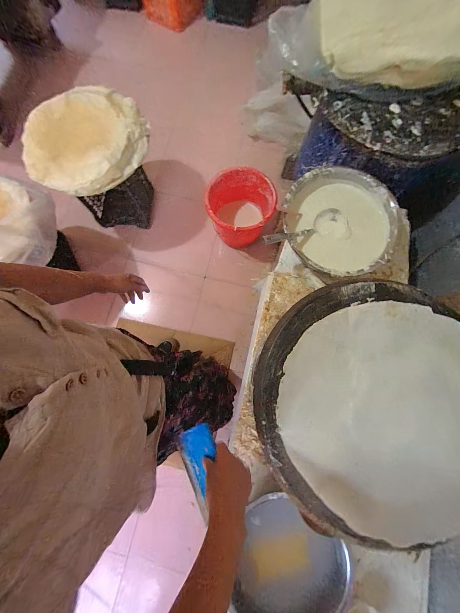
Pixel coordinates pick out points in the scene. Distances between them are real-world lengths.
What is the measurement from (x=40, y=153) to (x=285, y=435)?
4.533ft

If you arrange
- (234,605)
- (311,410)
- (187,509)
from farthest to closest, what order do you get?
1. (234,605)
2. (311,410)
3. (187,509)

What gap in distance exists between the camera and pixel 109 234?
4.969 feet

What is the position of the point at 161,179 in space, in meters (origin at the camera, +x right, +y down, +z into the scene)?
(-0.489, -0.907, 1.703)

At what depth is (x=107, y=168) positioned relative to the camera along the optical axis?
1.022m

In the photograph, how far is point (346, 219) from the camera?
840 millimetres

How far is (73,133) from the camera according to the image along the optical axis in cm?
107.1

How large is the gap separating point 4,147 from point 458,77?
7.569 ft

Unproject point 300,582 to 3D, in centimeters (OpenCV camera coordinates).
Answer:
(18.8, 73.3, 63.4)

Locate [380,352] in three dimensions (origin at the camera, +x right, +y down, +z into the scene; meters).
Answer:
(0.325, 0.101, 0.517)

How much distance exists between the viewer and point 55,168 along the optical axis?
1.007m

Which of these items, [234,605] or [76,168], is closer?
[234,605]

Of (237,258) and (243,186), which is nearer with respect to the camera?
(243,186)

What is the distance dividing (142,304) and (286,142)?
55.32 inches

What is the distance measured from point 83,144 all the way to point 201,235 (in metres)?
0.717

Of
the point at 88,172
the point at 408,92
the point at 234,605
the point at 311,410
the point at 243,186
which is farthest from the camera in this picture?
the point at 243,186

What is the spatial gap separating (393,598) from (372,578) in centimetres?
6.3

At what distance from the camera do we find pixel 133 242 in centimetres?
154.8

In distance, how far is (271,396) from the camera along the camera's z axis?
51.5 cm

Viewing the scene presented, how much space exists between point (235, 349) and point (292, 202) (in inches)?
33.75

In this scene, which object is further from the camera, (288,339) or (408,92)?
(408,92)

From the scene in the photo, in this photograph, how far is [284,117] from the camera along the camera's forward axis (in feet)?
4.878

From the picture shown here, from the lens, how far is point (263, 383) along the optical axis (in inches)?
20.94
